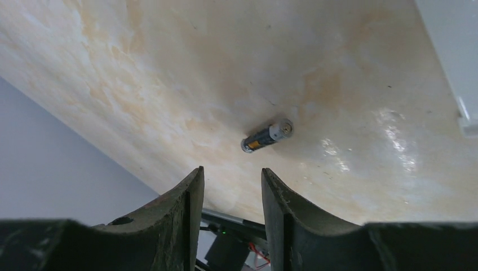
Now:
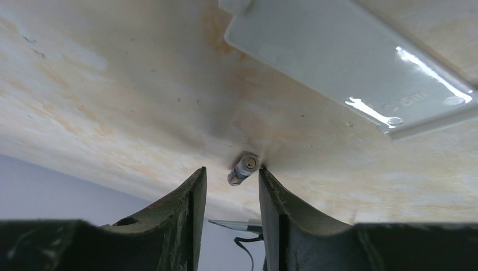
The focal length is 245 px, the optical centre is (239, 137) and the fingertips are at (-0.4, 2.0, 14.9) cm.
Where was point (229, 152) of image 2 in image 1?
[264, 112]
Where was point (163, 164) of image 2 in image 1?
[169, 109]
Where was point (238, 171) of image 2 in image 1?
[266, 134]
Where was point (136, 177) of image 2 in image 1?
[117, 119]
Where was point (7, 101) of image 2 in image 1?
out of view
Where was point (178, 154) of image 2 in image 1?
[199, 102]
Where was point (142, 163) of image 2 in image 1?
[144, 102]
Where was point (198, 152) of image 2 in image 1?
[227, 104]
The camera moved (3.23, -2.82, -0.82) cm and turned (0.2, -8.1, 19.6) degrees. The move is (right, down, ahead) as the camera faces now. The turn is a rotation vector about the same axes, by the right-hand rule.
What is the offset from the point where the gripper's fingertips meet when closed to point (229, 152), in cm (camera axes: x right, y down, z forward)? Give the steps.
Match in image 1: (264, 112)
Lens distortion: small
With the camera's turn undone = (264, 112) rotated by (-0.2, 8.1, -19.6) degrees = (289, 99)
Parallax in x = 289 - 229 = 60 px
Pixels from centre = 289 - 239 = 50 px
Depth = (focal length * move right - pixels from centre * move ahead) / parallax = (245 * 3.23 - 50 * (-0.82)) / 60 = (791.35 - (-41)) / 60 = 832.35 / 60 = 13.9 cm
Right of the camera = (x - centre x) * depth / focal length = (229 - 239) * 13.9 / 245 = -0.6 cm
Down from the camera = (y - centre y) * depth / focal length = (152 - 137) * 13.9 / 245 = 0.9 cm
Offset = (right, down, depth) - fingertips = (-0.6, 0.9, 13.9) - (-0.4, 2.0, 14.9) = (-0.2, -1.1, -1.0) cm
Would the fingertips close on that exact spot? maybe
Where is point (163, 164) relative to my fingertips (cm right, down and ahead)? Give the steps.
Match in image 1: (169, 109)
Lens distortion: small
With the camera's turn undone = (169, 109) rotated by (-0.2, 8.1, -19.6) degrees = (200, 129)
Parallax in x = 200 - 163 = 37 px
Pixels from centre = 200 - 239 = -39 px
Depth = (focal length * move right - pixels from centre * move ahead) / parallax = (245 * 3.23 - (-39) * (-0.82)) / 37 = (791.35 - 31.98) / 37 = 759.37 / 37 = 20.5 cm
Right of the camera = (x - centre x) * depth / focal length = (163 - 239) * 20.5 / 245 = -6.4 cm
Down from the camera = (y - centre y) * depth / focal length = (164 - 137) * 20.5 / 245 = 2.3 cm
Offset = (right, down, depth) - fingertips = (-6.4, 2.3, 20.5) - (-0.4, 2.0, 14.9) = (-6.0, 0.3, 5.6) cm
Would the fingertips close on that exact spot? no
